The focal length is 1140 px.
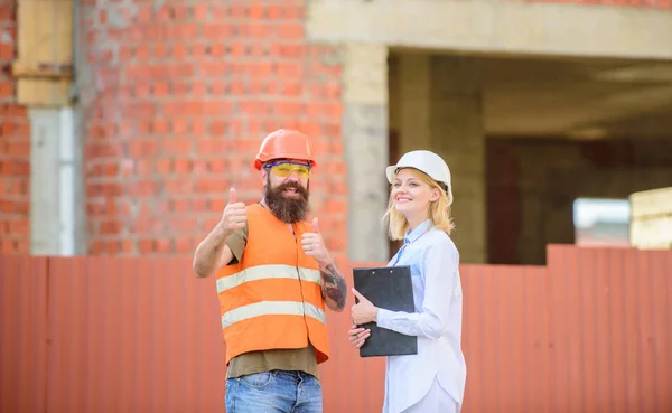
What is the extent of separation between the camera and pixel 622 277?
8.34 metres

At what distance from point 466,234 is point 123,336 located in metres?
6.28

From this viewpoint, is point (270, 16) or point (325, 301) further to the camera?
point (270, 16)

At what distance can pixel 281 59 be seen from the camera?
910cm

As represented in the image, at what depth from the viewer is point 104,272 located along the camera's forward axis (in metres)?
7.66

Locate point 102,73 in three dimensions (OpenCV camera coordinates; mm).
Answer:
(-1921, -1096, 9359)

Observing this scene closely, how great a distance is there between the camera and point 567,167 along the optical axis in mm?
23828

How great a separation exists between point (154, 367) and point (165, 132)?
86.3 inches

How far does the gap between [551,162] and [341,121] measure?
584 inches

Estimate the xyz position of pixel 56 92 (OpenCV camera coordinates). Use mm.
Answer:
(-2433, -995, 9906)

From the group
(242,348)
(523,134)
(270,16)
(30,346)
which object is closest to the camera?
(242,348)

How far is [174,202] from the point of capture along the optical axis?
900 cm

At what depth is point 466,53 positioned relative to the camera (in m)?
9.87

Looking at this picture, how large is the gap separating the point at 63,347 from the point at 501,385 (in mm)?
3044

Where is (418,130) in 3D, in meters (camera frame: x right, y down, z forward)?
(0.94, -0.87, 12.94)

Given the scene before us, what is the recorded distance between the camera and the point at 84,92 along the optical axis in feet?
31.3

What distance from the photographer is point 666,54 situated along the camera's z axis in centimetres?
1019

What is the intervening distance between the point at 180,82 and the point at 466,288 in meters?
2.87

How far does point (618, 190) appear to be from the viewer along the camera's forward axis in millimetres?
25172

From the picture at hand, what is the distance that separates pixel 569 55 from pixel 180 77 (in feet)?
11.2

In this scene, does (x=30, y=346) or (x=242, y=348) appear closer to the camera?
(x=242, y=348)

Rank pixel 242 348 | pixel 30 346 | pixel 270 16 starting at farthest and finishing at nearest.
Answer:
pixel 270 16 → pixel 30 346 → pixel 242 348

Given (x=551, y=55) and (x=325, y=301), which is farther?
(x=551, y=55)
